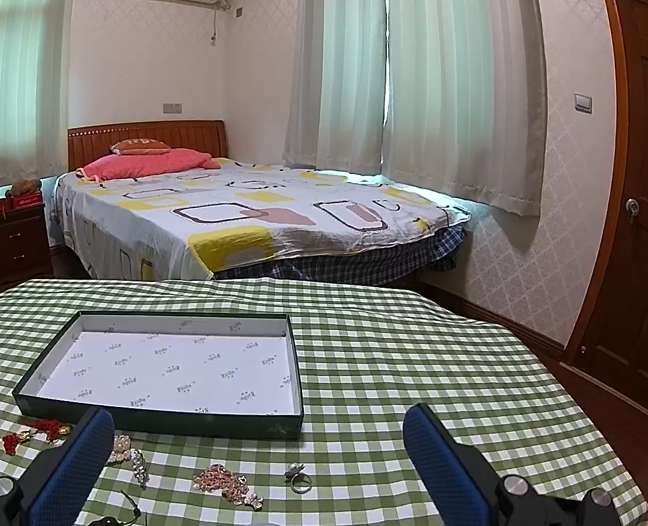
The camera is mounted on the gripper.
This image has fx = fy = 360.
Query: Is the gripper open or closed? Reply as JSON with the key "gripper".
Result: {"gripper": "open"}
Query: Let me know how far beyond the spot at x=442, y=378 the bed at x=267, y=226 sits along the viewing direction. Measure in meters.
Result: By about 0.419 m.
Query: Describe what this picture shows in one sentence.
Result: A bedroom with a made bed by curtained windows, seen from behind a cloth-covered surface holding a shallow box and some small pieces of jewellery.
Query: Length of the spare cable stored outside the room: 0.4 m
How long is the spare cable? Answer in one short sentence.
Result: The spare cable is 0.4 m long.
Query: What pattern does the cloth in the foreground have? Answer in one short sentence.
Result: It has a green and white checked pattern.
